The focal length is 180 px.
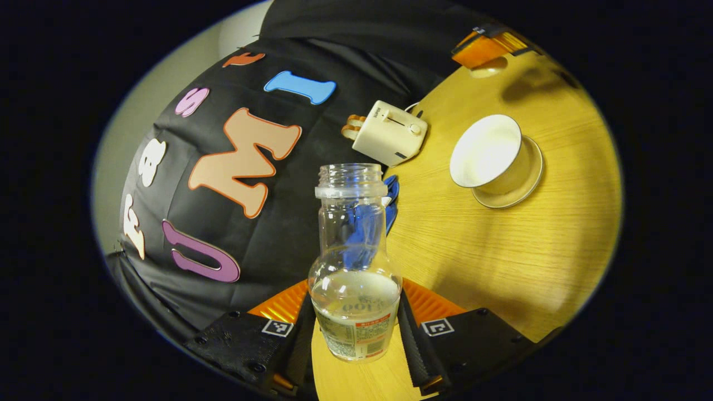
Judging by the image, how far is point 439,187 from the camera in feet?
0.879

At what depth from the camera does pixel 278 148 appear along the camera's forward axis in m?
0.480

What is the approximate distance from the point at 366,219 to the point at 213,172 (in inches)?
22.28

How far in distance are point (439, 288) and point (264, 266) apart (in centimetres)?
50.4

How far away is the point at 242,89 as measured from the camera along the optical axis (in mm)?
436

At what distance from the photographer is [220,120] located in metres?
0.418

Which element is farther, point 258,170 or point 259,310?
point 258,170

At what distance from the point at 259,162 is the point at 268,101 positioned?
0.263 m

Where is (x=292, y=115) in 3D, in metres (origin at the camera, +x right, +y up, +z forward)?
(-0.210, 0.328, 0.493)

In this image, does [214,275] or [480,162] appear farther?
[214,275]

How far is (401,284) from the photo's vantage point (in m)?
0.104

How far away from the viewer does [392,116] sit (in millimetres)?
349

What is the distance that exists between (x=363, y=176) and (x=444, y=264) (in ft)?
0.518

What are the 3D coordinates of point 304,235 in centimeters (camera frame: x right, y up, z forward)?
(-15.3, -10.9, 50.8)

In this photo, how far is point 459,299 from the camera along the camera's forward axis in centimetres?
12.4

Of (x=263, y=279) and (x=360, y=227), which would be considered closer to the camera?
(x=360, y=227)

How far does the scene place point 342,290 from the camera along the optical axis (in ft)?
0.287
